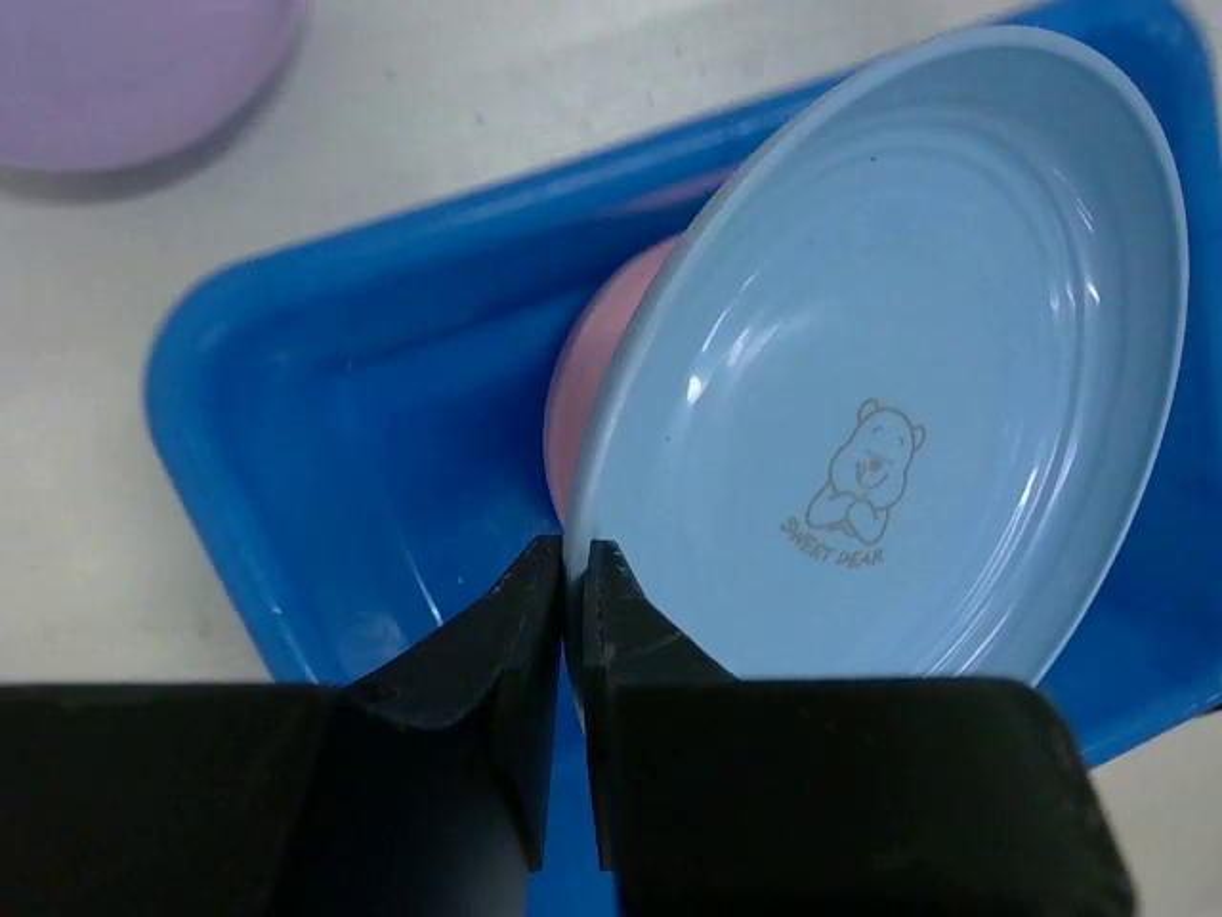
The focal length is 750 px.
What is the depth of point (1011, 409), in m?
0.204
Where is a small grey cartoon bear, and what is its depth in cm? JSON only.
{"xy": [867, 476], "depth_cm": 18.7}
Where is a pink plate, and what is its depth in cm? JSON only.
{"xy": [111, 85], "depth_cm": 29.7}
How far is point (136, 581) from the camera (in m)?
0.335
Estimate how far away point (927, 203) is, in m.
0.165
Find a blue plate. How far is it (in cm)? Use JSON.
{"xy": [881, 415], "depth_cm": 18.2}
